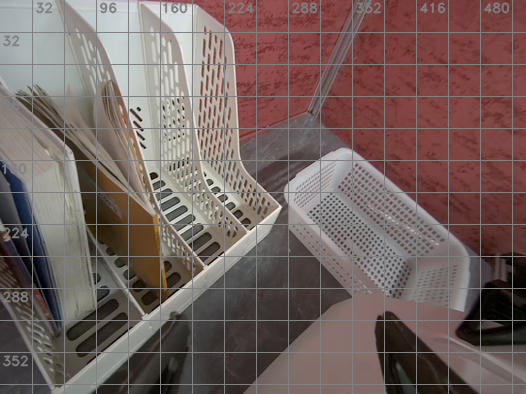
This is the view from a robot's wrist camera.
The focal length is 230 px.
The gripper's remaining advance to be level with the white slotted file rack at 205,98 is 37.8 cm.
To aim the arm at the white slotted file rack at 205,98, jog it 13.7 cm left and 4.7 cm up.
